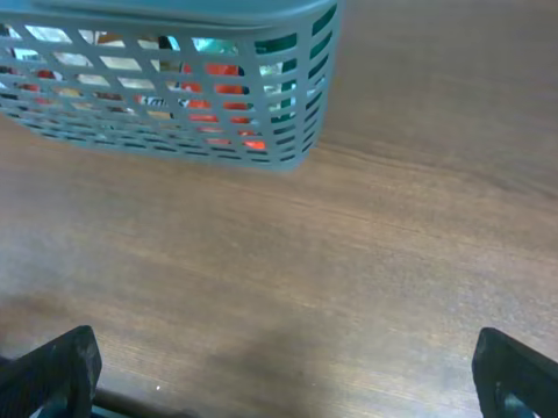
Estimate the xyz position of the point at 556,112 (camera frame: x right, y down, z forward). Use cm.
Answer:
(33.0, -11.6, 43.8)

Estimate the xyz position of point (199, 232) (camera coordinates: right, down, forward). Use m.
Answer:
(-0.091, 0.027, 0.434)

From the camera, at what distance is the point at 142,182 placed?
1.519 ft

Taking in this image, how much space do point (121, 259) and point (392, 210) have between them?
311mm

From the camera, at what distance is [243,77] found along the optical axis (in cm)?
24.5

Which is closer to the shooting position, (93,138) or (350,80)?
(93,138)

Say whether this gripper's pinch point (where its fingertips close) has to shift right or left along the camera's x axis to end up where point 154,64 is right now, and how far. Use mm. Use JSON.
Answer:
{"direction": "left", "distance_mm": 86}

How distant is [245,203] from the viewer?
44.0 centimetres

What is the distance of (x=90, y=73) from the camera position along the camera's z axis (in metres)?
0.272

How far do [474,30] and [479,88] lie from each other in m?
0.092

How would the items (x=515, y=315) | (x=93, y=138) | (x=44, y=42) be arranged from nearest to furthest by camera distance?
(x=44, y=42) → (x=515, y=315) → (x=93, y=138)

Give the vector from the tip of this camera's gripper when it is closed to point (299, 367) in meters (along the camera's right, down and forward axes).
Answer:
(0.018, 0.124, 0.281)

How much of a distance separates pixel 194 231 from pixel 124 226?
0.085 metres

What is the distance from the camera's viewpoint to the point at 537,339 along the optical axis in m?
0.361

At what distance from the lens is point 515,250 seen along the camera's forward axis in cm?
39.1

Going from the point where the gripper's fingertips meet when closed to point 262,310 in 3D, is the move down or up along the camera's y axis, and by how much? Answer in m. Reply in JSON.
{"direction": "down", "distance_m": 0.072}

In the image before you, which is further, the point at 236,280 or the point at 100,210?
the point at 100,210

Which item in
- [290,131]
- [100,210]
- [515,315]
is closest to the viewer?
[290,131]

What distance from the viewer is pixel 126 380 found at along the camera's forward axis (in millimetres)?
388

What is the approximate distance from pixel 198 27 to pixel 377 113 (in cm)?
31.4

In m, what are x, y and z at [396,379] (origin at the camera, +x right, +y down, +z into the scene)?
(0.115, 0.166, 0.363)

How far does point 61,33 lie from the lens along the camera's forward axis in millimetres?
245

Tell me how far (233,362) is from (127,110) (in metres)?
0.264

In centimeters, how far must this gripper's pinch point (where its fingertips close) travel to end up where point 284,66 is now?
19.6

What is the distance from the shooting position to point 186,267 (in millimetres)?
422

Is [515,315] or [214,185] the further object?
[214,185]

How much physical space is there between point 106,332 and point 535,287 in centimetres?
45.1
